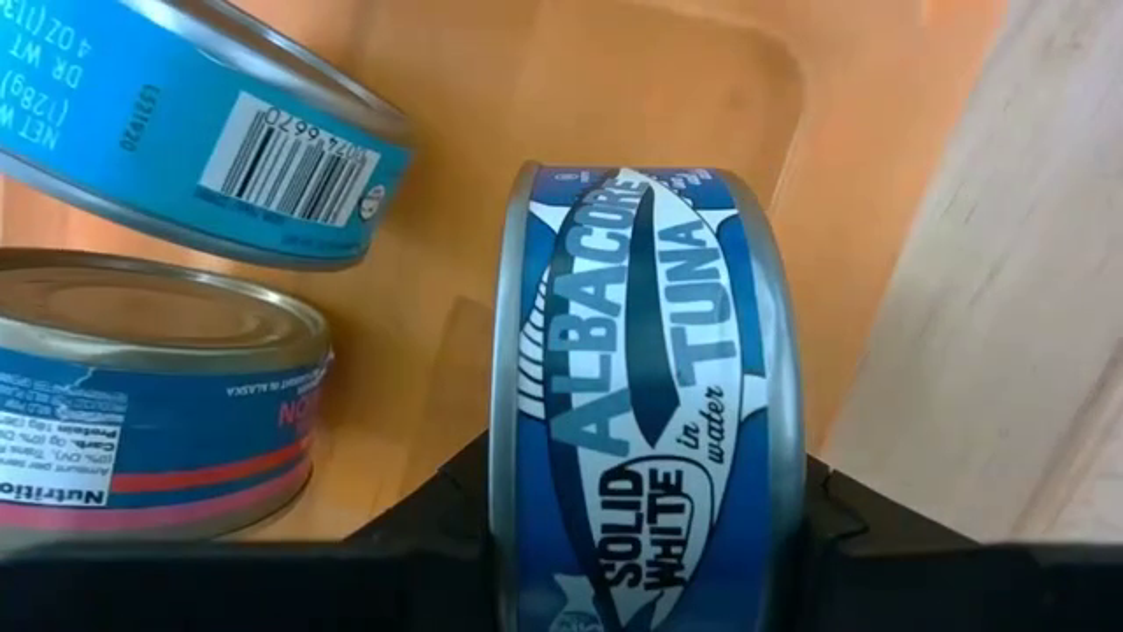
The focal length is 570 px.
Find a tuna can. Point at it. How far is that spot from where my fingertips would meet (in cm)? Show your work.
Where the fingertips would meet: at (619, 420), depth ≈ 11.0 cm
Tuna can: at (644, 492), depth ≈ 6.2 cm
Forward = object depth - fingertip depth = 6.2 - 11.0 = -4.8 cm
Right of the fingertips ≈ -0.2 cm
Down from the fingertips ≈ 0.0 cm
Distance = √(forward² + right² + down²) = √((-4.8)² + (-0.2)² + 0.0²) = 4.8 cm
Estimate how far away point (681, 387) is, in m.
0.063
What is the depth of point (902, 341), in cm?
14.5
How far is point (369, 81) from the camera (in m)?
0.157
